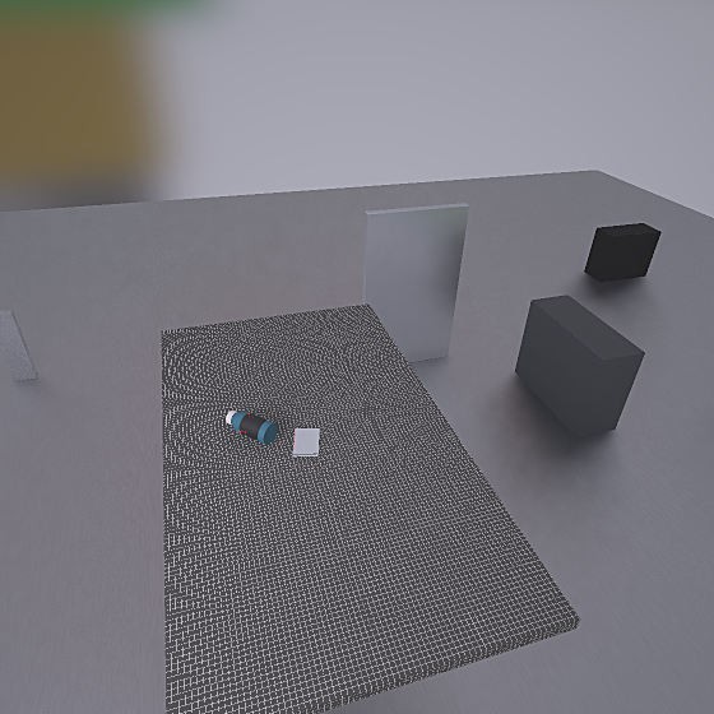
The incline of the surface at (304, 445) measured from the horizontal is 0 deg.
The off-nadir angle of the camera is 56 deg.
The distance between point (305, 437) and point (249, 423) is 124 mm.
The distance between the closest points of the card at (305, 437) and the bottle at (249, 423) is 38 mm.
